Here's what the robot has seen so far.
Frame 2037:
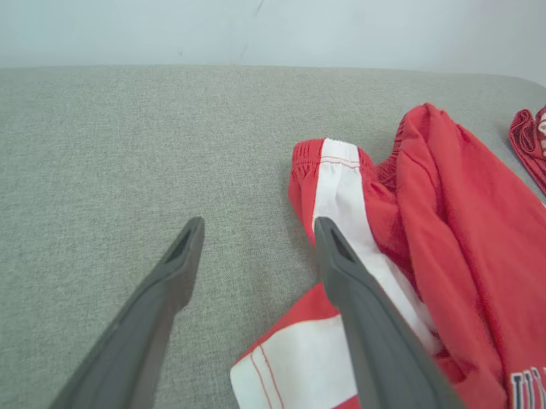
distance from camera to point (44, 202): 16 centimetres
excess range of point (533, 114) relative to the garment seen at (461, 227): 22 centimetres
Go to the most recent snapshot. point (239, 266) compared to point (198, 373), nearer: Point (198, 373)
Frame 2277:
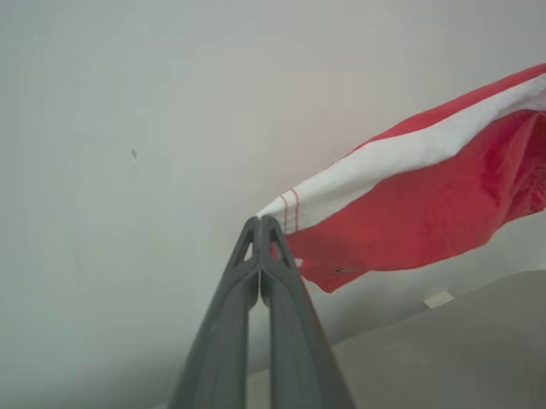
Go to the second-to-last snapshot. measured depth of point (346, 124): 26 centimetres
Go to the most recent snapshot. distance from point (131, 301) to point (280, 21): 36 centimetres
